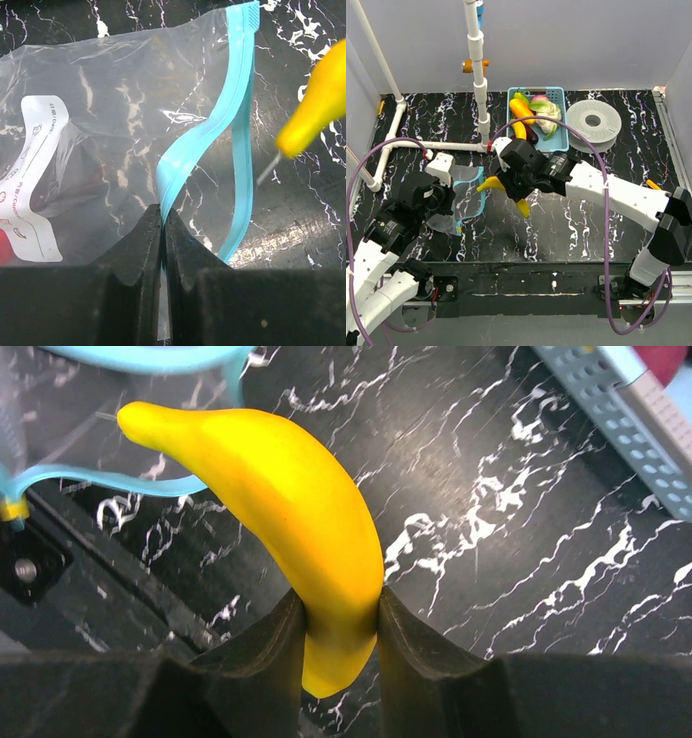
1. Would point <596, 643> be more than 70 centimeters from the camera in this shot?
nope
2. Tell me how far it is between the yellow banana @ <286, 502> and point <566, 649>. [cm] Just the number.
31.8
3. distance point <35, 544> and point <596, 643>
[cm] Just the number.
51.6
4. Report the depth value at point <64, 425>. [cm] Just the number.
29.9
5. How far into the scene is the yellow banana @ <286, 502>, counting from the camera (cm)? Just the number.
10.3
6. Depth estimate for point <566, 649>, please. [cm] Just the number.
31.3
7. Tell me if point <456, 509> is nearer to the camera than 60 centimeters.
yep
8. Is point <485, 575> less than 10 centimeters out from the lens?
nope
